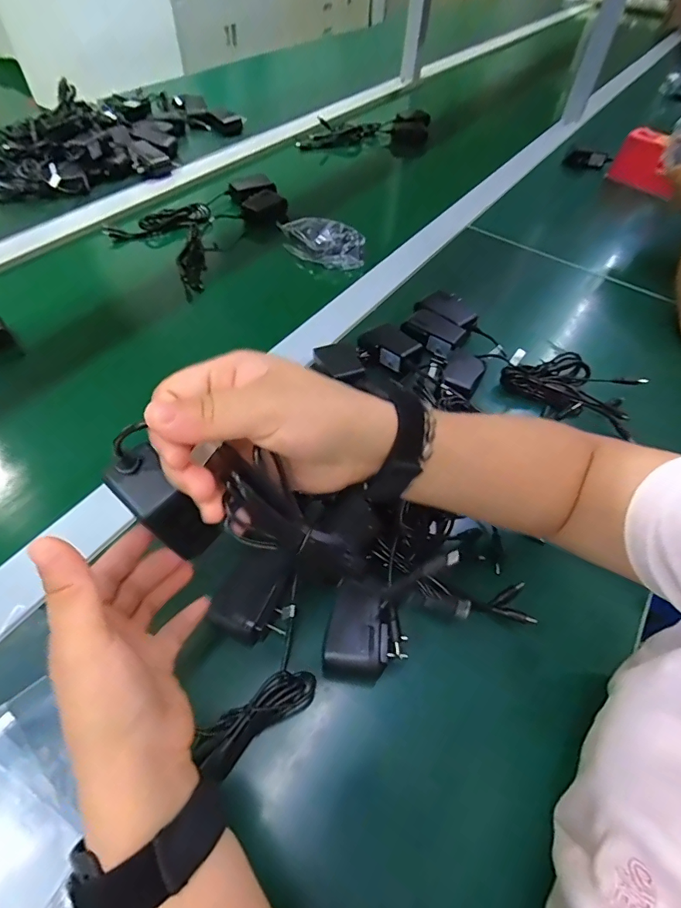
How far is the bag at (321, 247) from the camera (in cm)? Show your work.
Endpoints: (280, 231), (365, 239)
Real size ≈ 12.8 cm
Size in the image = √((365 - 280)² + (239 - 231)²) = 85 px
Focal length ≈ 450 px
Distance = focal length × real size / size in the image = 450 × 12.8 / 85 = 67.8 cm
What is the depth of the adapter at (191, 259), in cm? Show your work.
Endpoints: (112, 242), (276, 185)
Real size ≈ 28.4 cm
Size in the image = √((276 - 112)² + (242 - 185)²) = 174 px
Distance = focal length × real size / size in the image = 450 × 28.4 / 174 = 73.4 cm
